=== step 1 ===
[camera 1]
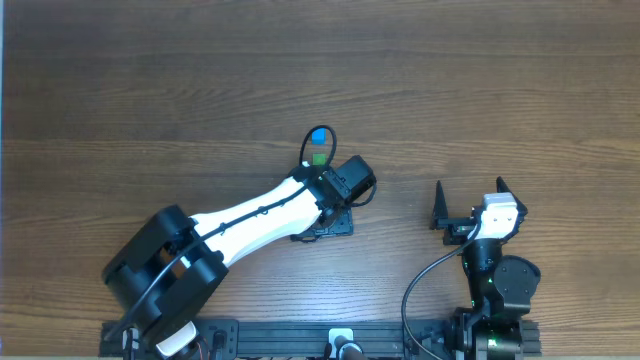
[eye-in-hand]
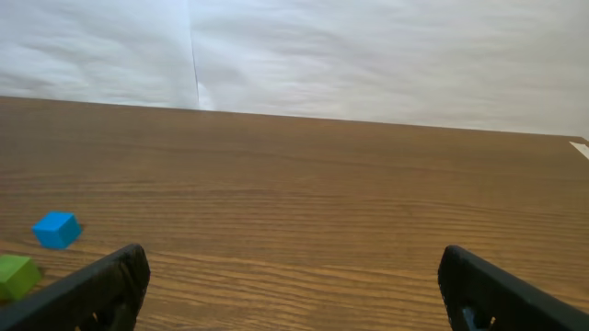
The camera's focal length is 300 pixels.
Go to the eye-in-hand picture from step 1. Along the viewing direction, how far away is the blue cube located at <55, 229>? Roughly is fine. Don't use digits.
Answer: three hundred two millimetres
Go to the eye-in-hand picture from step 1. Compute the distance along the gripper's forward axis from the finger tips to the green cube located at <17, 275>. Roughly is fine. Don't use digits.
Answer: one hundred four millimetres
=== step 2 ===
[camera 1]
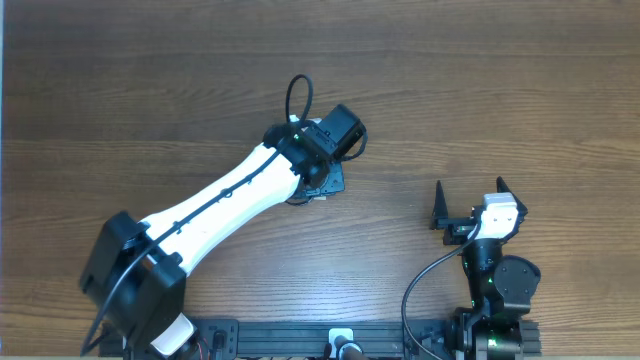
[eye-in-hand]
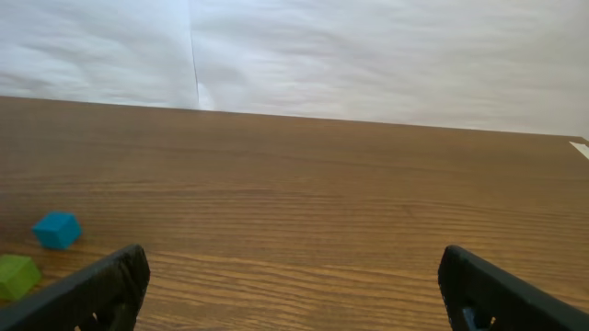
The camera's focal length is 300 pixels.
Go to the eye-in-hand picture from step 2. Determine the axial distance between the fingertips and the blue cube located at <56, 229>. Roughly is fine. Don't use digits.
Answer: one hundred sixty millimetres
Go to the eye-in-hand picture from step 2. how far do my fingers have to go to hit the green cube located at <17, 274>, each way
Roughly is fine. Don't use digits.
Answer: left: two hundred thirty-seven millimetres, down: one hundred twenty-six millimetres and forward: one hundred four millimetres
